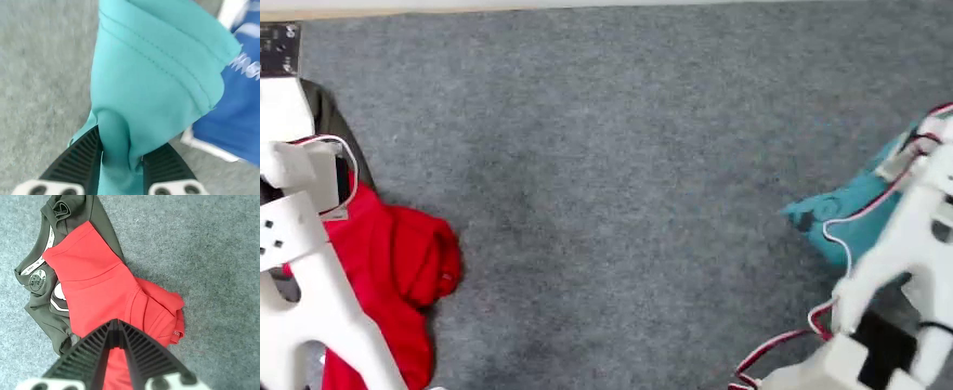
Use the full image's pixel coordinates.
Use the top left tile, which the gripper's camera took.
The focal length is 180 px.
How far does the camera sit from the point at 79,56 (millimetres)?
about 228 millimetres
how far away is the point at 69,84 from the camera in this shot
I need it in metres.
about 0.231 metres
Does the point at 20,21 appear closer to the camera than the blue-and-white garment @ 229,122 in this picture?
no
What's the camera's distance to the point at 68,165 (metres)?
about 0.087 metres
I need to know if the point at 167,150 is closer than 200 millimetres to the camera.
yes
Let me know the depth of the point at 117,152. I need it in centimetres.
about 11.0 centimetres
